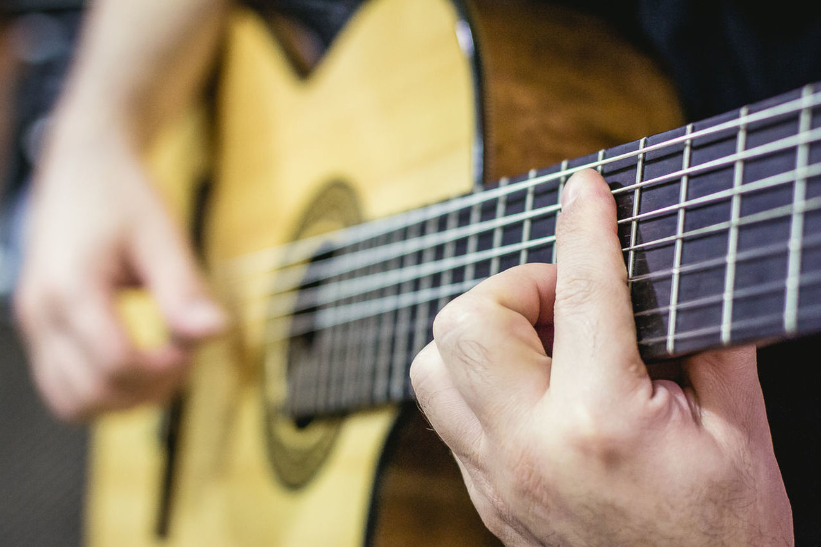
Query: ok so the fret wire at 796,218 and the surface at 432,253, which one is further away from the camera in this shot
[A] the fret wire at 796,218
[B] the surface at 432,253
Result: [B]
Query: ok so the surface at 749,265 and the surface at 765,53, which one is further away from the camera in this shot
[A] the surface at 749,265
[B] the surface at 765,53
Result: [B]
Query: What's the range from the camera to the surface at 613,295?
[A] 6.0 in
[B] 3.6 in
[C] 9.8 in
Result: [C]
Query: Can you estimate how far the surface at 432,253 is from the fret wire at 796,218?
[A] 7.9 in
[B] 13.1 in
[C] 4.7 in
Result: [C]
